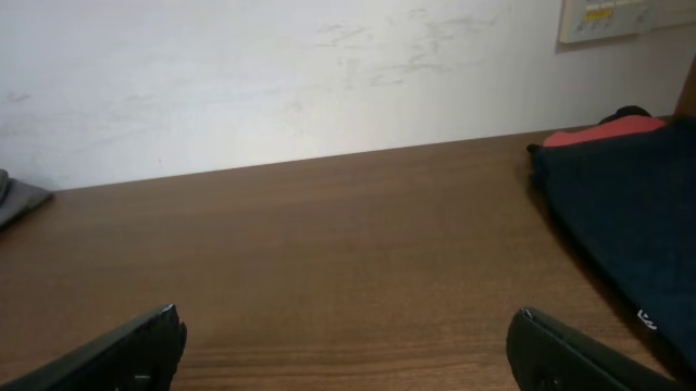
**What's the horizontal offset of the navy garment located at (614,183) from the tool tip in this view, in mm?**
Something like 295 mm right.

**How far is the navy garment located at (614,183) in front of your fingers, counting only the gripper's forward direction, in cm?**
About 28.6 cm.

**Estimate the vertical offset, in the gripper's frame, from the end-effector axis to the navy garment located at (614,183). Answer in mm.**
Move the gripper 77 mm down.

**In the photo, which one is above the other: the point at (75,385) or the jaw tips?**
The jaw tips appear above the point at (75,385) in the photo.

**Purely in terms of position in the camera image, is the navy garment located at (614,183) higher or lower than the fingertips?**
The navy garment located at (614,183) is higher in the camera image.

